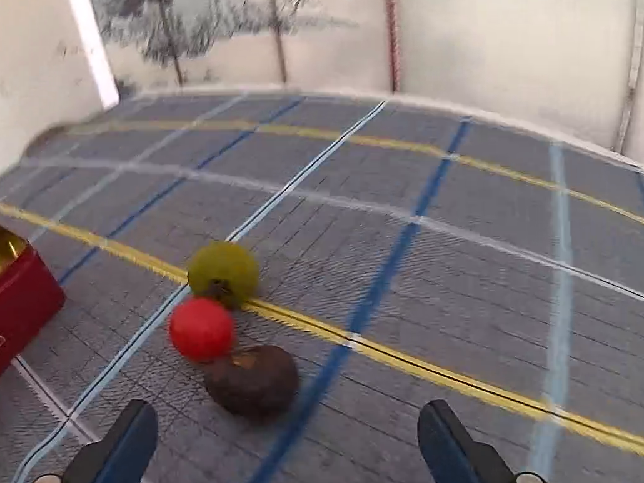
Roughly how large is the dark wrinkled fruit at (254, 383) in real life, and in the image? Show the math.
Actual size ≈ 3.6 cm
Edge pixels: (210, 396), (297, 371)
Size in the image = sqrt((297 - 210)^2 + (396 - 371)^2) = 91 px
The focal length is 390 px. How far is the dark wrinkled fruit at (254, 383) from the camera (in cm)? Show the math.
Distance = focal length * actual size / size in the image = 390 * 3.6 / 91 = 15.4 cm
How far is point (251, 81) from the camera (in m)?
1.133
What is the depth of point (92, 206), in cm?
32.4
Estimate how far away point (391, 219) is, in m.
0.243
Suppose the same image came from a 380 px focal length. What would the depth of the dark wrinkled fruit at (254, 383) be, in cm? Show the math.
Distance = focal length * actual size / size in the image = 380 * 3.6 / 91 = 15.0 cm
